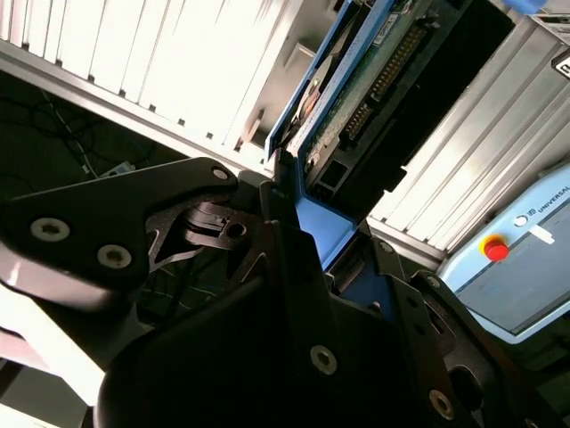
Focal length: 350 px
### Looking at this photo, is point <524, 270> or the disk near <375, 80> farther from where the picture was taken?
point <524, 270>

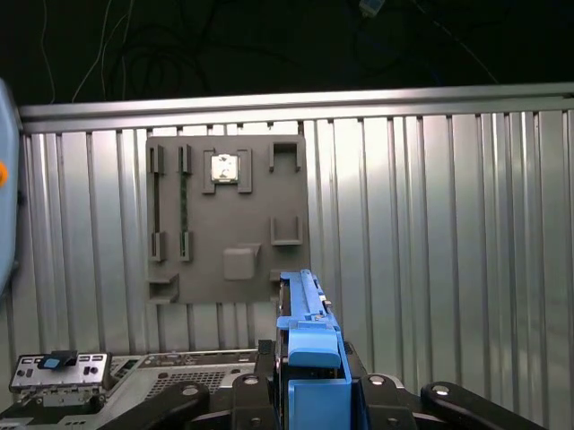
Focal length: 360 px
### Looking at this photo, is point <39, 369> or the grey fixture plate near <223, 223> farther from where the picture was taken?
the grey fixture plate near <223, 223>

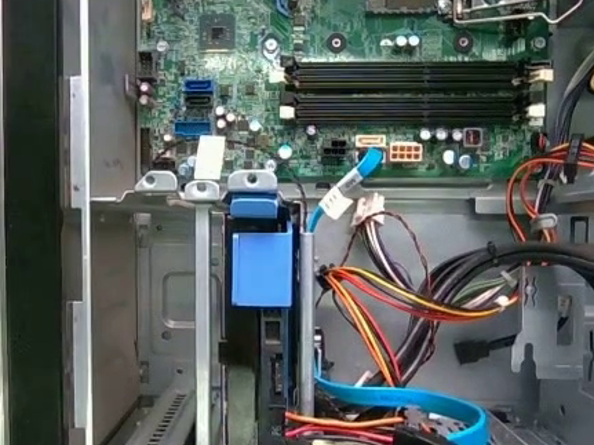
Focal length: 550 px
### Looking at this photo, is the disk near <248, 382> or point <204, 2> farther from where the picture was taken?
point <204, 2>

